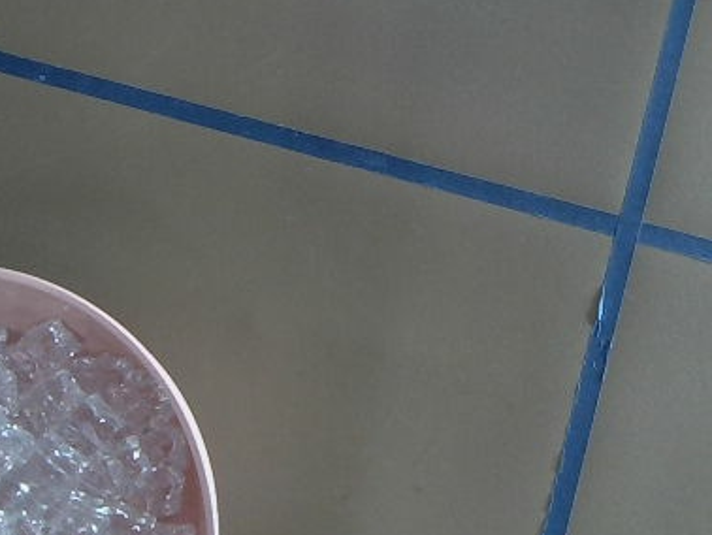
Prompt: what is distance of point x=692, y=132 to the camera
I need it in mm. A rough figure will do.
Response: 407

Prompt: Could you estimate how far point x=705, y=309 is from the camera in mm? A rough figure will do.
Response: 402

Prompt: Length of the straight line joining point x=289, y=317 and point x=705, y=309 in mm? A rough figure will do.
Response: 191

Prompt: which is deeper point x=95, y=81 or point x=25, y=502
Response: point x=95, y=81

